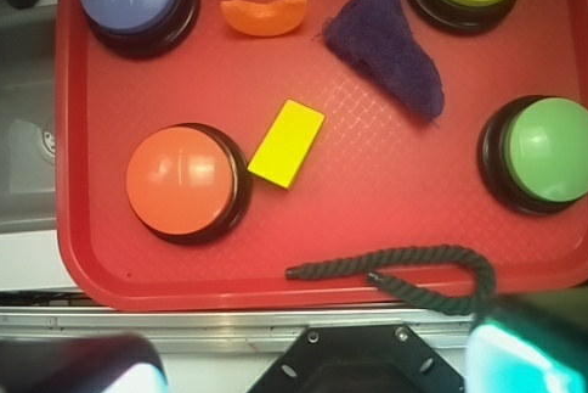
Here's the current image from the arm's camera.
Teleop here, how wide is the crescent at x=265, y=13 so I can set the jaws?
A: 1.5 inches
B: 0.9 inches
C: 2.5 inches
B: 0.9 inches
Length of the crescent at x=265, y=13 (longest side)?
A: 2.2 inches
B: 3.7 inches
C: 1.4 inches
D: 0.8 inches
A: 2.2 inches
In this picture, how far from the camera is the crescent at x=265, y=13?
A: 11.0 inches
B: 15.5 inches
A: 11.0 inches
